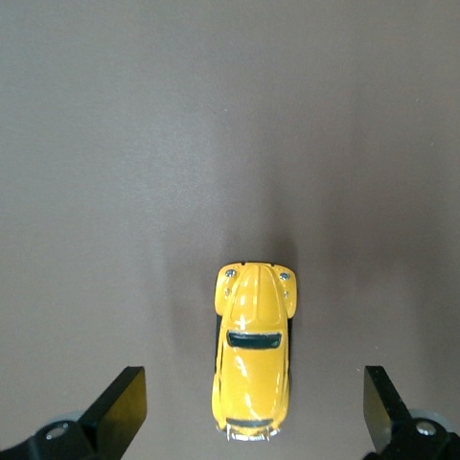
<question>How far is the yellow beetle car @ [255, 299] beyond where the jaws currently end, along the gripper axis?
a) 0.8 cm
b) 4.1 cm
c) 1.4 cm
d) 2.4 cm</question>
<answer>b)</answer>
